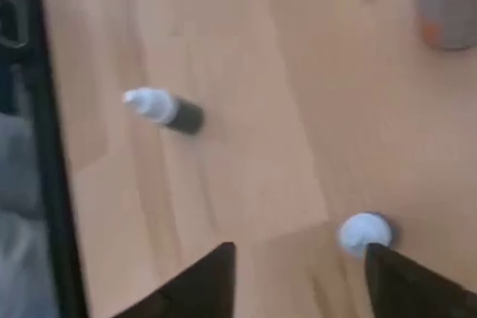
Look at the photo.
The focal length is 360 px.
Operator: hand lined up w/ the small bottle seen at (178, 115) to within 0.03 m? Answer in JSON.
Robot: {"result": false}
Operator: hand lined up w/ the white cap seen at (154, 104) to within 0.03 m? Answer in JSON.
Robot: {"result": false}
